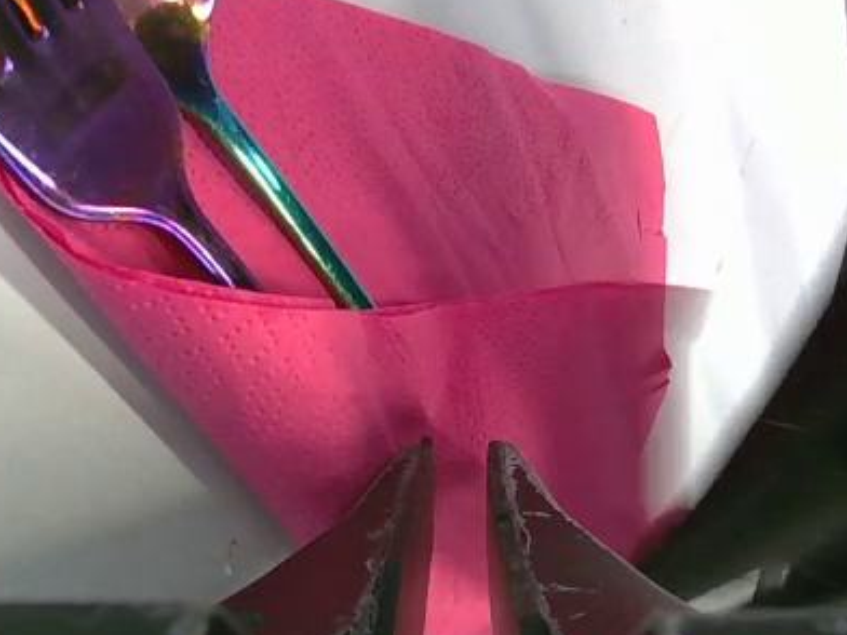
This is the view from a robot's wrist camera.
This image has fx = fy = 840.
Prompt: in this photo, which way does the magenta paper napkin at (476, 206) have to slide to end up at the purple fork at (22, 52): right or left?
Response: left

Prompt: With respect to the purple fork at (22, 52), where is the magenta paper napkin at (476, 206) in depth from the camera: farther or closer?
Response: farther

